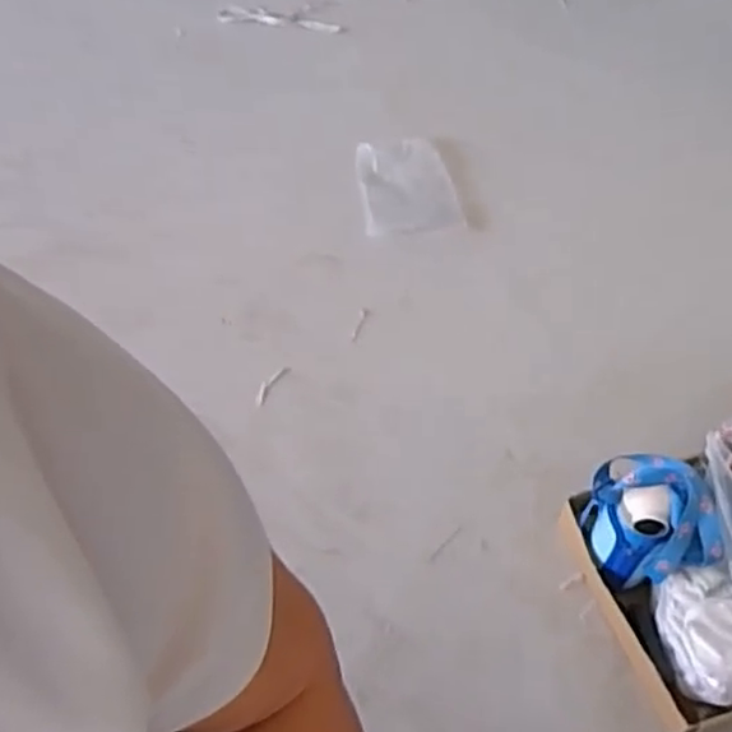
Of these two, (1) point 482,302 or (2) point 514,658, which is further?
(1) point 482,302

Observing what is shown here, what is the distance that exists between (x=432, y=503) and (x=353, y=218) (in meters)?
0.604

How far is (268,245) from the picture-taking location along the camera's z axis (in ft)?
4.806

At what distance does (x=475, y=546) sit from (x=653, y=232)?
76.0 centimetres

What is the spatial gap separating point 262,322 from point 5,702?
1.170m

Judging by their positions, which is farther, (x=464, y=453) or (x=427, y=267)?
(x=427, y=267)

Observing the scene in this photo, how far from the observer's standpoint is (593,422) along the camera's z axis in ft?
4.095

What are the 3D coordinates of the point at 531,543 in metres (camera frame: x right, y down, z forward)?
(0.230, 0.247, 1.120)

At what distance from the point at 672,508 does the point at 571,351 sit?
0.477m

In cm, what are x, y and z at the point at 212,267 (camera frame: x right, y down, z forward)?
(-26.2, -16.8, 142.4)

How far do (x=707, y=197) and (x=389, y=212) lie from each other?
64.6 centimetres

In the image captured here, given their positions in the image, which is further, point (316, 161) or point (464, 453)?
point (316, 161)

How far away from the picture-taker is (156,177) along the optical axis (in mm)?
1637

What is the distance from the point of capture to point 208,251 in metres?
1.458

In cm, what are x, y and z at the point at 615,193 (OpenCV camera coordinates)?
(50.0, -34.6, 162.8)

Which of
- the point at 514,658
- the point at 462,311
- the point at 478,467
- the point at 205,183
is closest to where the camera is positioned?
the point at 514,658

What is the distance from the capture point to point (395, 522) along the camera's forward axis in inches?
44.54

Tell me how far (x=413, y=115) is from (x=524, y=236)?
410 mm

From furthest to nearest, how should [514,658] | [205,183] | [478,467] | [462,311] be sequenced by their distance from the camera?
[205,183], [462,311], [478,467], [514,658]

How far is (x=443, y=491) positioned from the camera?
117.5 centimetres

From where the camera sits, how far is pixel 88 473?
193mm

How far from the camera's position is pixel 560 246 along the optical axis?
1478mm

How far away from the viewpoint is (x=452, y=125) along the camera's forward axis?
173.5 cm
